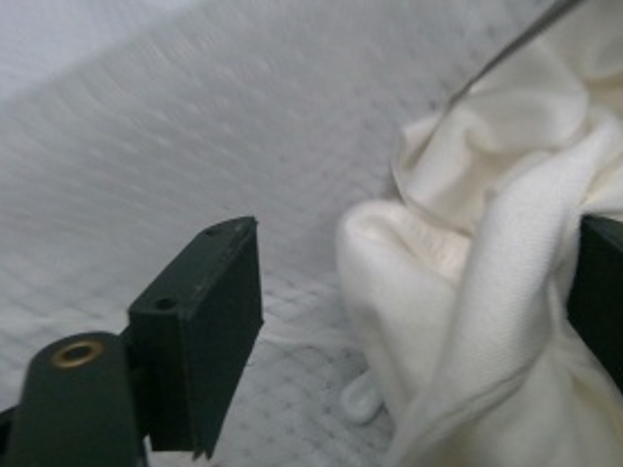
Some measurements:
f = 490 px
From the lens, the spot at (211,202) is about 0.175 metres away.
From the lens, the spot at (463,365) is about 0.084 metres away.
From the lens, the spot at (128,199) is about 0.174 metres away.
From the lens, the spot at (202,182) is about 0.179 metres away.
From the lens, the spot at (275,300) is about 0.156 metres away.
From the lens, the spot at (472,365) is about 0.084 metres away.
